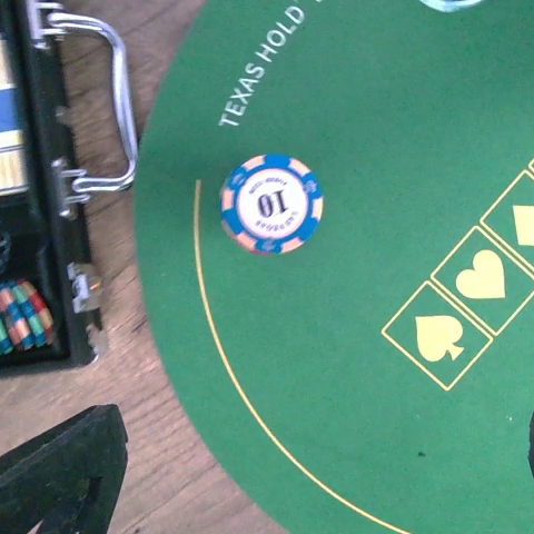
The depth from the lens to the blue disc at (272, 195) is 6.9 inches.
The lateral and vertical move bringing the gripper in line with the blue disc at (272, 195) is 0.9 inches to the left and 1.0 inches up.
